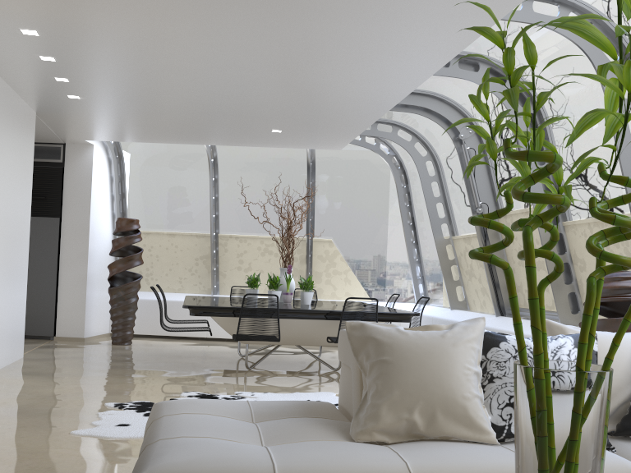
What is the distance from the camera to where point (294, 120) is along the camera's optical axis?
852 centimetres

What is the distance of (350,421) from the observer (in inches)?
133

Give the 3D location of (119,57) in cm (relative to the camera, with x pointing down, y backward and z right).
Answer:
(-153, -640, -167)

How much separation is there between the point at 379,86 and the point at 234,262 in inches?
230

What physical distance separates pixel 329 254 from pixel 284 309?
444 centimetres

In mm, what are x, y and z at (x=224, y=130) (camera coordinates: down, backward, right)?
(-1337, -9391, -1147)

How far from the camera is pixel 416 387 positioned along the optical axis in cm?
281

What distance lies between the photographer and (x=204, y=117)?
28.4 feet

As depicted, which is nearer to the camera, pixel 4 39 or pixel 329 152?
pixel 4 39

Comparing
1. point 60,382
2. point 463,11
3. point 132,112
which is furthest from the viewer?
point 132,112

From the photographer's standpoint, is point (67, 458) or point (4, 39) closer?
point (67, 458)

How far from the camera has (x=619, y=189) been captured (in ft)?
19.7

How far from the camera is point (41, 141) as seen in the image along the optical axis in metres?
11.0

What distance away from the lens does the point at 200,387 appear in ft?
22.9

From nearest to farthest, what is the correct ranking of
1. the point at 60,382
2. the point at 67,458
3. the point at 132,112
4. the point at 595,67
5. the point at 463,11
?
the point at 67,458 < the point at 463,11 < the point at 595,67 < the point at 60,382 < the point at 132,112

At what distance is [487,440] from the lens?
2.75m

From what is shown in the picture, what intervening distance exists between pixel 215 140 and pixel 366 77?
395 centimetres

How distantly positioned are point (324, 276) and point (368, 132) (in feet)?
9.80

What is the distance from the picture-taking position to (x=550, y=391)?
55.5 inches

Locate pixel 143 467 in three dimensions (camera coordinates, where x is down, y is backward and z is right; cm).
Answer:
(75, -236, -55)

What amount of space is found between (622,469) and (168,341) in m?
9.51

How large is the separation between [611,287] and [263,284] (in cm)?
804

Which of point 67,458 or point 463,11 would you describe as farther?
point 463,11
